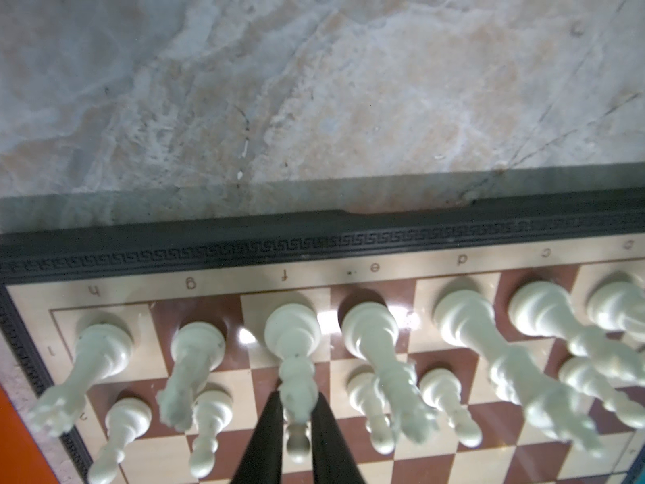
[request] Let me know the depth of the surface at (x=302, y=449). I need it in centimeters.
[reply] around 7.5 cm
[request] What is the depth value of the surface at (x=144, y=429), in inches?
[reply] around 3.8 in
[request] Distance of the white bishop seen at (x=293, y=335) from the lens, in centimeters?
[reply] around 8.7 cm
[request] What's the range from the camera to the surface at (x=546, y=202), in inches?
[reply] around 4.1 in
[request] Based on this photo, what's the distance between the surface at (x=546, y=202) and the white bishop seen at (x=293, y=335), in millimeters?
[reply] around 98 mm
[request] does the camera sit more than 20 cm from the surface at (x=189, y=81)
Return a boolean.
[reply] false
